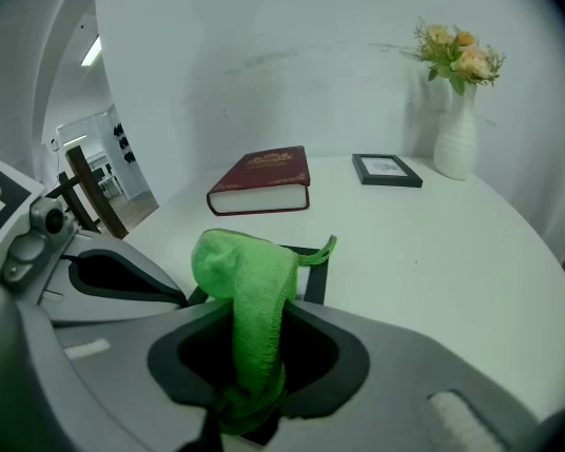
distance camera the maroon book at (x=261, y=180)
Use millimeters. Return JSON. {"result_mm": 225}
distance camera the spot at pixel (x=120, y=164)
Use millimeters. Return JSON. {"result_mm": 2597}
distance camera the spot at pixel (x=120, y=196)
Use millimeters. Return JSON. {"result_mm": 3520}
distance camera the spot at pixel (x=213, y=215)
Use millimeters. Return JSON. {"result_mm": 255}
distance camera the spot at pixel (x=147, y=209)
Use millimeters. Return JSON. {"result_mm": 2361}
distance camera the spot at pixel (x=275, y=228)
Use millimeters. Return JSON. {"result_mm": 208}
